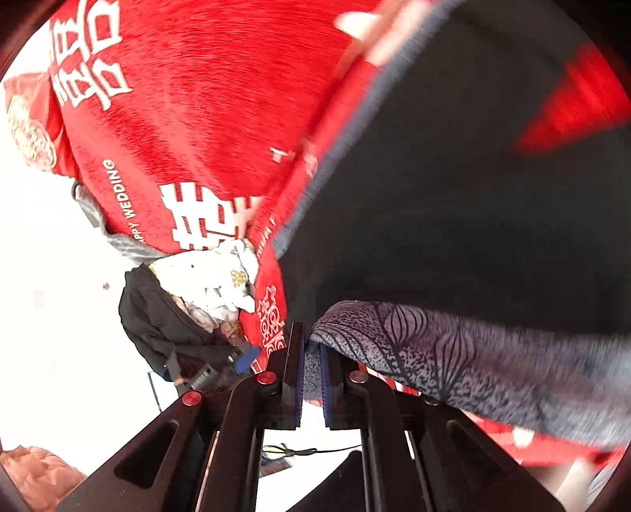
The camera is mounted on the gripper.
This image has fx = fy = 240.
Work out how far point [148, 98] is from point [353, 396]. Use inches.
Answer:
17.5in
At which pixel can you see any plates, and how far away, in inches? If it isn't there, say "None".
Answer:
None
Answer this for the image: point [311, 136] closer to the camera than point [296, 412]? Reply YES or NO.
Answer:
NO
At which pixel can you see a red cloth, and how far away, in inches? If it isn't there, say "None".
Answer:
[205, 98], 10.5in
